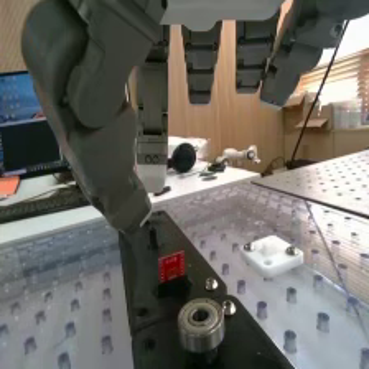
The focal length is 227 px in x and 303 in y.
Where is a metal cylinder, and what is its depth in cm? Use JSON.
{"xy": [201, 326], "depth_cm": 10.8}
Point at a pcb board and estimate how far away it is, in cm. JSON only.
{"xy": [172, 266], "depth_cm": 16.3}
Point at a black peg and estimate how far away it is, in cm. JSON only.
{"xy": [154, 237], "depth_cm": 22.9}
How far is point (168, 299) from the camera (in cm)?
15.6
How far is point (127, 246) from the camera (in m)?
0.24
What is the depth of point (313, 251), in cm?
19.7
